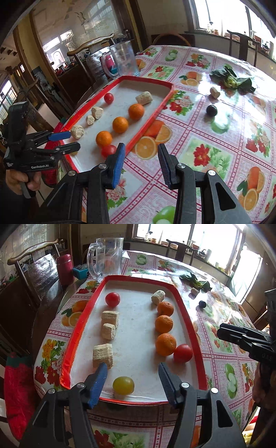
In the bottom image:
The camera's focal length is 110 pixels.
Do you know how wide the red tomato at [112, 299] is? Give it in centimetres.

The red tomato at [112, 299]: about 3.2 centimetres.

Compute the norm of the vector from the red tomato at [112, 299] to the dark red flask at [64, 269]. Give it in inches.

Roughly 11.8 inches.

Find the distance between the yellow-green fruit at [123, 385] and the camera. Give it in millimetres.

Approximately 117 millimetres.

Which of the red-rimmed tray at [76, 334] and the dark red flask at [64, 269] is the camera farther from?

The dark red flask, I'd say.

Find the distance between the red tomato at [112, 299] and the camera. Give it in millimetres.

It's 209 millimetres away.

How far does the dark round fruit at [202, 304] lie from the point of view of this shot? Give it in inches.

Maybe 10.8 inches.

